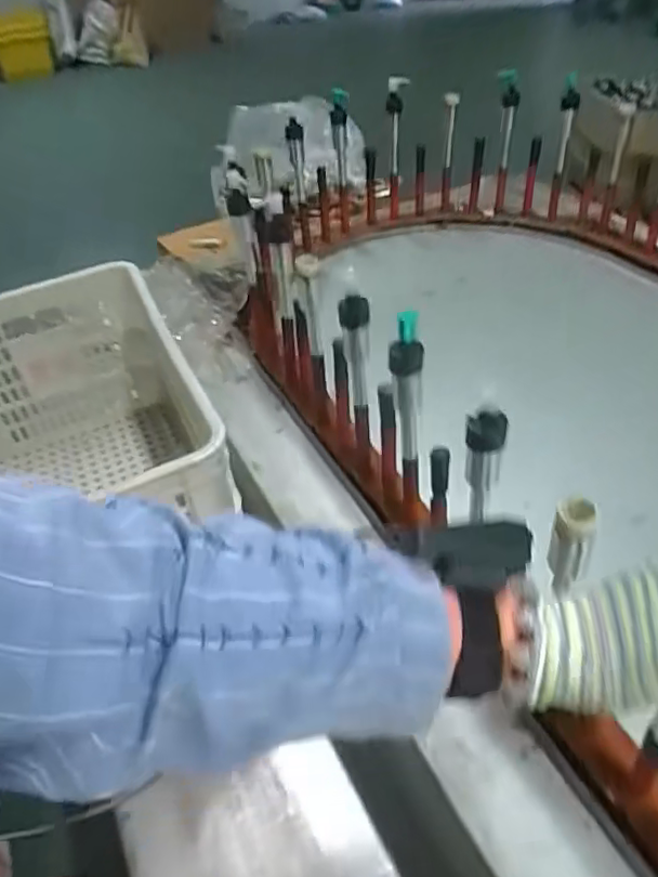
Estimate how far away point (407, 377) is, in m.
0.569
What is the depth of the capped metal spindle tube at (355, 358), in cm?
67.7
